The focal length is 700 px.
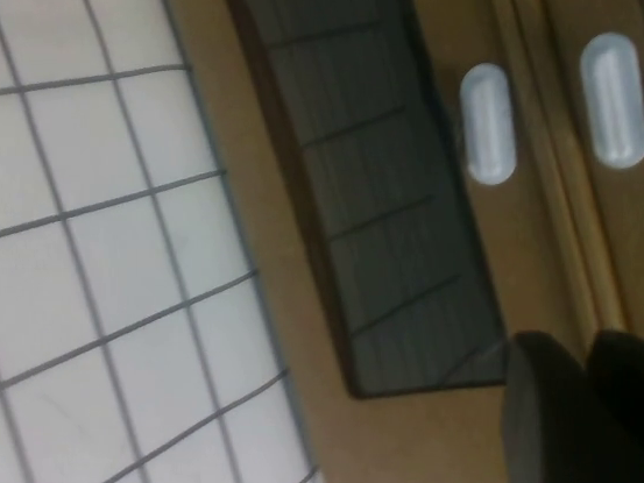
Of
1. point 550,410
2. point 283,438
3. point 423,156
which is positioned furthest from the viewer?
point 283,438

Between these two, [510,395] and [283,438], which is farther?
[283,438]

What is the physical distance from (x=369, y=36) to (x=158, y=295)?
12.8 cm

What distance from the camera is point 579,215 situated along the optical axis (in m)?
0.229

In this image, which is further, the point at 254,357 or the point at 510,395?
the point at 254,357

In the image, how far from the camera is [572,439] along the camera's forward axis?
0.246ft

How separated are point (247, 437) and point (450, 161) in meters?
0.145

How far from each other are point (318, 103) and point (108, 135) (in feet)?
0.274

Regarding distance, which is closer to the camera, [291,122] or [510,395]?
[510,395]

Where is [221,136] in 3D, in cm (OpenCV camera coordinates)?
(-4.3, -4.5, 30.2)

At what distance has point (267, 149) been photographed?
11.50 inches

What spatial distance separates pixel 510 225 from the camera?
242 millimetres

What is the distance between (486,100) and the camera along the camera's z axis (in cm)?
23.4

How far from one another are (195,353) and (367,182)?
0.325 ft

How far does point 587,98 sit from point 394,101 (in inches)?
2.64

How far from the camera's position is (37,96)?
25.9cm

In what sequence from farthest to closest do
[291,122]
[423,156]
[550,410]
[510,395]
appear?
[291,122] > [423,156] > [510,395] > [550,410]

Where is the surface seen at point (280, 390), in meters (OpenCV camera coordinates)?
(-0.019, 0.068, 0.318)

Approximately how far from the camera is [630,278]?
0.737 feet

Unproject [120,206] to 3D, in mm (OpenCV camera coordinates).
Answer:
(-79, -14, 274)

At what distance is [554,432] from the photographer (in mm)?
78

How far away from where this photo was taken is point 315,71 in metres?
0.274

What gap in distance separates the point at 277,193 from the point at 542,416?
21.7cm
